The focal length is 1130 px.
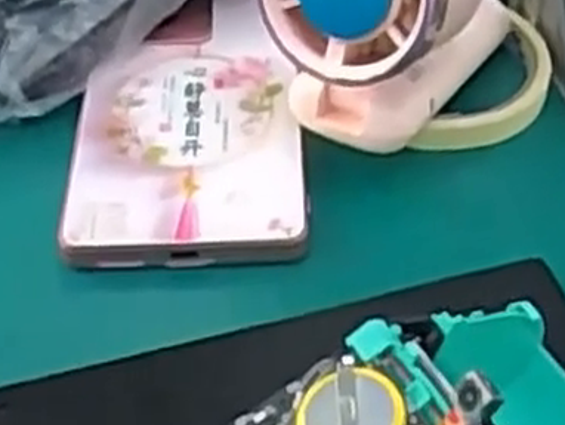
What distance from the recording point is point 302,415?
0.840ft

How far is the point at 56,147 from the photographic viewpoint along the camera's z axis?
395 mm

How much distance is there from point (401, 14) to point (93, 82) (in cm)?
12.7

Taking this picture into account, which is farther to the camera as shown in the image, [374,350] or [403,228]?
[403,228]

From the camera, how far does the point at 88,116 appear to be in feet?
1.30

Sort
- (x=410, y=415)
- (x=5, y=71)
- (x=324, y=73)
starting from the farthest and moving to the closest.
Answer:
(x=5, y=71) > (x=324, y=73) > (x=410, y=415)

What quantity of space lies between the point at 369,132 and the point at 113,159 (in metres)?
0.09

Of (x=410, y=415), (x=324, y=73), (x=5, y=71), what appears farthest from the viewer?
(x=5, y=71)

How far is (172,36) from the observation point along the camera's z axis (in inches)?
16.75

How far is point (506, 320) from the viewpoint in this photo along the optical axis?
0.28 m

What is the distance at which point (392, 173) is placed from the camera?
0.38m

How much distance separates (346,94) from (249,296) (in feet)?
0.23

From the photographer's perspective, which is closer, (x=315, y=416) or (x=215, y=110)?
(x=315, y=416)

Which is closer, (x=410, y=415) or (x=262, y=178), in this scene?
(x=410, y=415)

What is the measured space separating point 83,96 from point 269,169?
76 millimetres

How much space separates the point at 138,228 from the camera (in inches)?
14.02

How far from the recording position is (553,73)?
0.41 metres

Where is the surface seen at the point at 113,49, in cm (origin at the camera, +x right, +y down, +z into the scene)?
(-6.0, -5.8, 40.6)

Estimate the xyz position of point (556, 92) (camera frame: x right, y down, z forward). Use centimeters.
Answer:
(10.0, -4.4, 40.9)

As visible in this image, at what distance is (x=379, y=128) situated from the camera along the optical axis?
36.9 centimetres

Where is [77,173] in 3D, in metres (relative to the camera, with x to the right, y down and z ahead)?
(-0.066, -0.013, 0.373)

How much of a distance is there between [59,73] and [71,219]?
6.6cm
